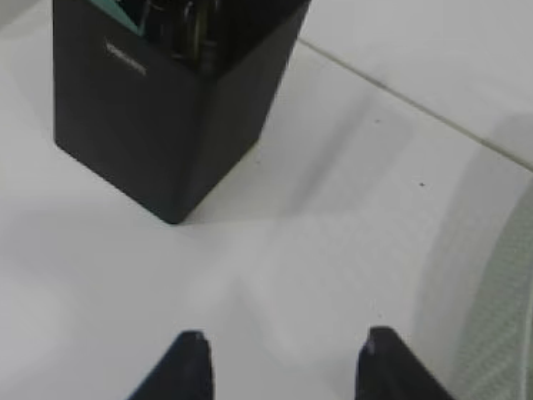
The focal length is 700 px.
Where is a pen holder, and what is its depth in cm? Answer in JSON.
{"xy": [160, 129], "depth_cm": 27.4}
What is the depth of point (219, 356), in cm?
29.4
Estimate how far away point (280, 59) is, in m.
0.295
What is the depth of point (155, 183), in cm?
30.4
